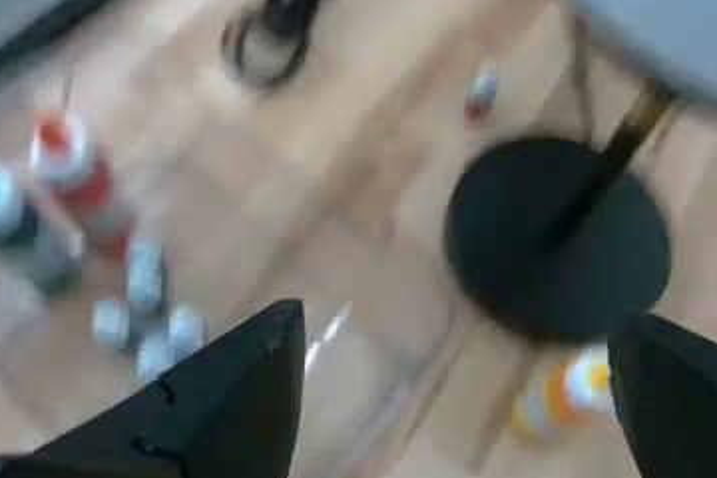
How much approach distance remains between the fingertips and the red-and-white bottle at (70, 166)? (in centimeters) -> 21.0 cm
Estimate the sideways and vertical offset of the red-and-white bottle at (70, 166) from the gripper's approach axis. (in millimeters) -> Left by 177 mm, then down by 28 mm
